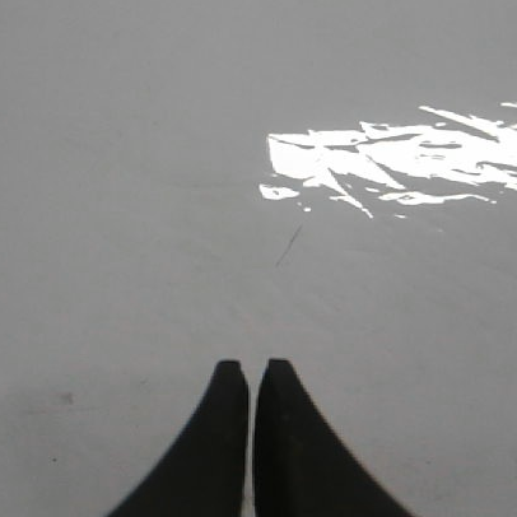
(1) If each object's y is its pixel distance from the top edge of the image, which is farther from zero, the short thin dark stroke seen at (287, 247) or the glare seen at (442, 158)?
Solution: the short thin dark stroke
(2) Placing a thin print of this photo face up on a lightbox and looking down, which side would the glare seen at (442, 158) appear on: right or left?
Solution: right
(3) If you cut the picture in two and binned the half without the glare seen at (442, 158), which half, left or right, did you bin?
Solution: left
